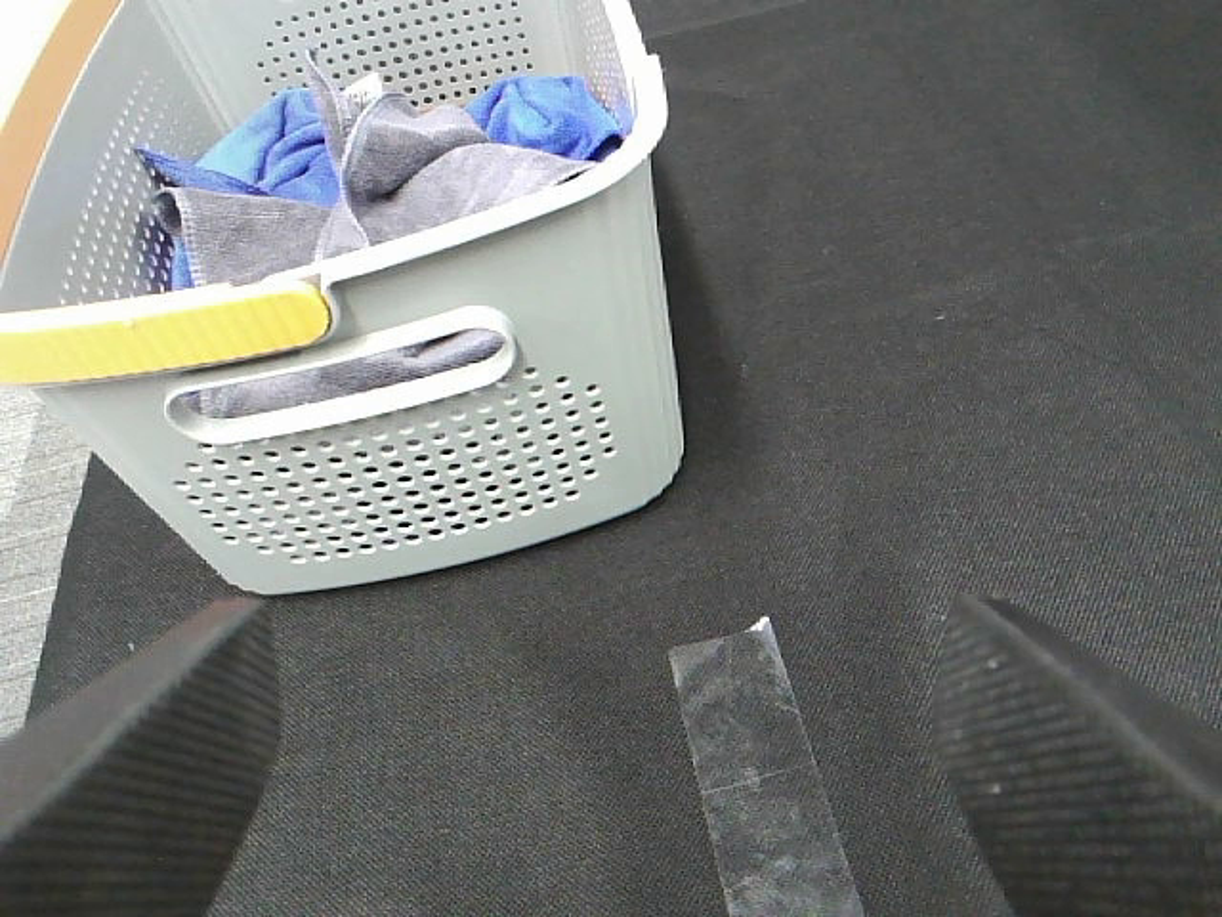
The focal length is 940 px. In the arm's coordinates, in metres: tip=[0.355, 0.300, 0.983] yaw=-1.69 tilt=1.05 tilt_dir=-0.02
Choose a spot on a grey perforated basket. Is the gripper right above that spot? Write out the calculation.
Grey perforated basket: pixel (442, 480)
Where the gripper would land: below the picture
Offset right in the picture ~ -0.094 m
Offset up in the picture ~ 0.167 m
Picture right, in the arm's axes = (cos(yaw), sin(yaw)) = (cos(-1.69), sin(-1.69)) = (-0.119, -0.993)
Picture up, in the arm's axes = (-sin(yaw), cos(yaw)) = (0.993, -0.119)
Move = offset right * picture right + offset up * picture up = -0.094 * (-0.119, -0.993) + 0.167 * (0.993, -0.119) = (0.177, 0.073) m
Target = tip + move = (0.355, 0.300) + (0.177, 0.073) = (0.532, 0.373) m
Length of the move = sqrt(0.177**2 + 0.073**2) = 0.191 m
Lined up (within 0.02 m)? 0.191 >= 0.02, so no
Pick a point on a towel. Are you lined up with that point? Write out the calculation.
Towel: pixel (411, 161)
Where the gripper would land: below the picture
Offset right in the picture ~ -0.116 m
Offset up in the picture ~ 0.333 m
Picture right, in the arm's axes = (cos(yaw), sin(yaw)) = (cos(-1.69), sin(-1.69)) = (-0.119, -0.993)
Picture up, in the arm's axes = (-sin(yaw), cos(yaw)) = (0.993, -0.119)
Move = offset right * picture right + offset up * picture up = -0.116 * (-0.119, -0.993) + 0.333 * (0.993, -0.119) = (0.344, 0.076) m
Target = tip + move = (0.355, 0.300) + (0.344, 0.076) = (0.699, 0.376) m
Length of the move = sqrt(0.344**2 + 0.076**2) = 0.352 m
Lined up (within 0.02 m)? 0.352 >= 0.02, so no
